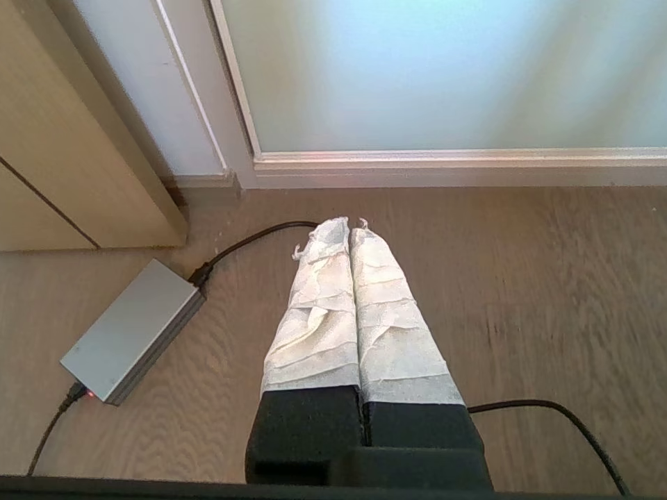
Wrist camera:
- Please check if the grey power adapter at [132, 332]'s width goes beyond 27 centimeters. True or false?
- false
- What's the overall length of the grey power adapter at [132, 332]? No need to be exact. Tell me briefly.
- 22 centimeters end to end.
- From the camera, how far is the grey power adapter at [132, 332]? No need to be exact. Tell me briefly.
- Roughly 72 centimeters from the viewpoint.
